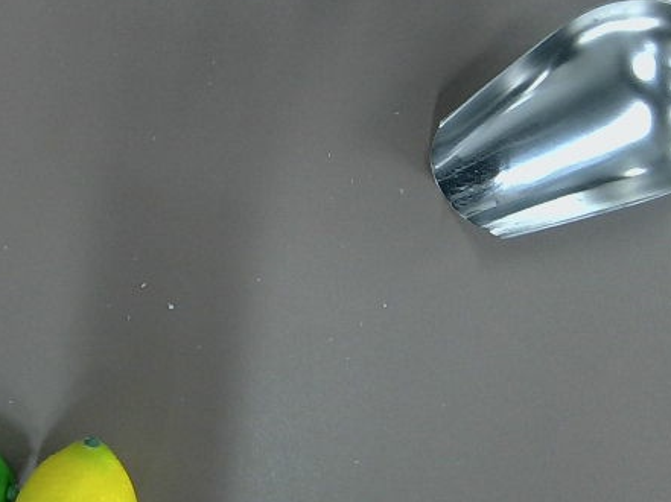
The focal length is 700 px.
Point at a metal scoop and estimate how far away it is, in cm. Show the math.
Pixel: (583, 122)
Opposite edges: (559, 29), (609, 211)
Size in pixels = √((609 − 559)² + (211 − 29)²) = 189 px
Physical size ≈ 9.5 cm
Distance from the camera = focal length × physical size / size in pixels = 700 × 9.5 / 189 = 35.2 cm
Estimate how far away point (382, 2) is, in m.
0.382
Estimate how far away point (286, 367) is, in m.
0.383
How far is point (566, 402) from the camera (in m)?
0.369
